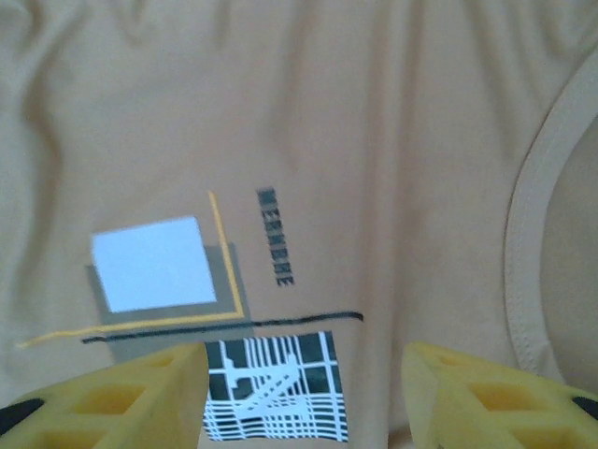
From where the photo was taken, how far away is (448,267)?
0.150 m

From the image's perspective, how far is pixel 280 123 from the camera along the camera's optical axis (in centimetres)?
15.4

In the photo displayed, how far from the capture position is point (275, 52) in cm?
14.9

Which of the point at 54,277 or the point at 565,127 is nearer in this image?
the point at 565,127

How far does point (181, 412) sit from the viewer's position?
75 mm

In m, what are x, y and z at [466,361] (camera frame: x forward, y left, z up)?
(0.077, -0.035, -0.030)

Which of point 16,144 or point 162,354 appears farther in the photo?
point 16,144

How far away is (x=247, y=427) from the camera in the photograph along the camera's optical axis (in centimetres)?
18.5

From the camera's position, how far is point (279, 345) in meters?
0.174

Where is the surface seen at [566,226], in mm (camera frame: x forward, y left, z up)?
(137, -100, -2)

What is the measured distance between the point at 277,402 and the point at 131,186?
127 millimetres

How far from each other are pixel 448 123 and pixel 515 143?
25 mm

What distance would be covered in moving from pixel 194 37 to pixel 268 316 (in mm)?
128

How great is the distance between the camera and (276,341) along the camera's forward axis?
17.4 centimetres

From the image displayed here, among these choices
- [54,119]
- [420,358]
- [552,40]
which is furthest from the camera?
[54,119]

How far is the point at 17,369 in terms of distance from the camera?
0.217 metres

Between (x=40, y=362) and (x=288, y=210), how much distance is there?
17.8 centimetres

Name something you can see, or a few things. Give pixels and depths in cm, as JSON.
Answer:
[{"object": "pale square", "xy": [154, 264], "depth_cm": 18.0}]
